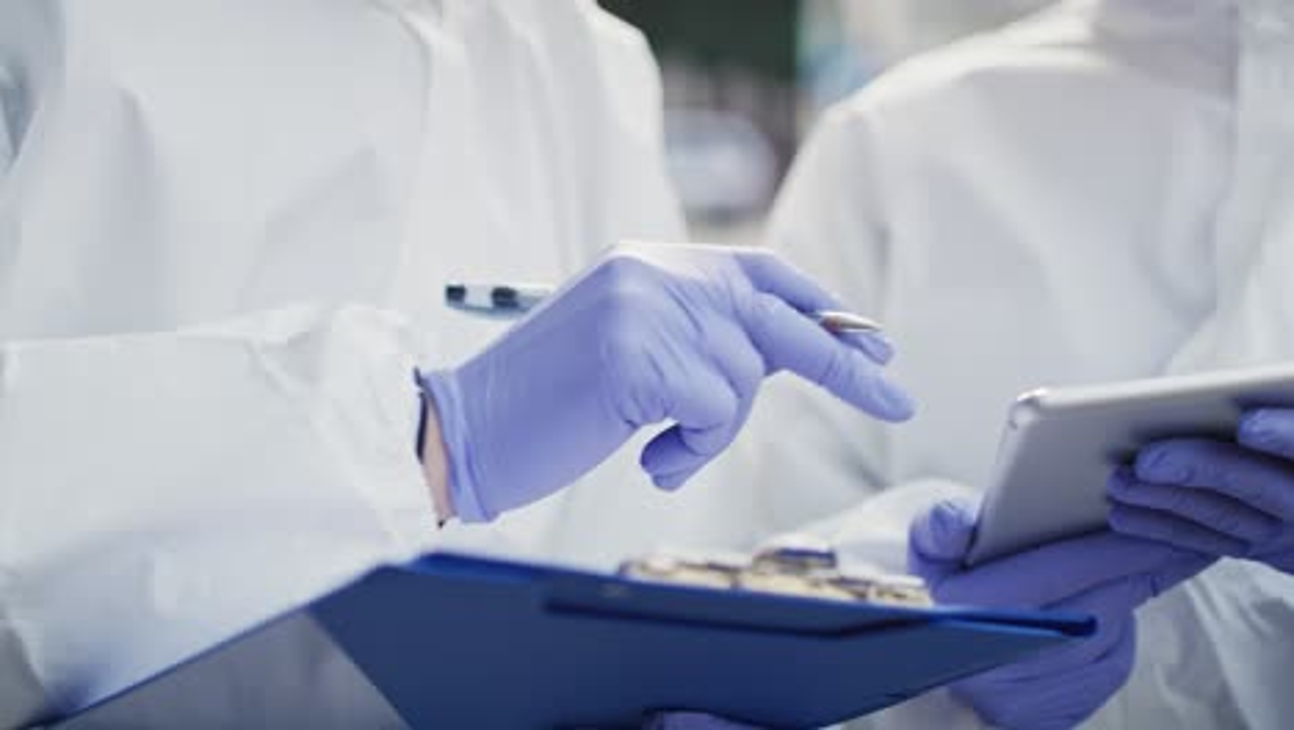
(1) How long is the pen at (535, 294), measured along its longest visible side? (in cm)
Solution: 14.8 cm
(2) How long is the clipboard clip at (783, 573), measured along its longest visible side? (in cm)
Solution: 9.2 cm
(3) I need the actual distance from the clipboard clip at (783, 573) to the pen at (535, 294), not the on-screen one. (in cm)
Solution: 15.7 cm
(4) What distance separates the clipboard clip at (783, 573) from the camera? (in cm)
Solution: 69.7 cm
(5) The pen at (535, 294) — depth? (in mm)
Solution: 800 mm
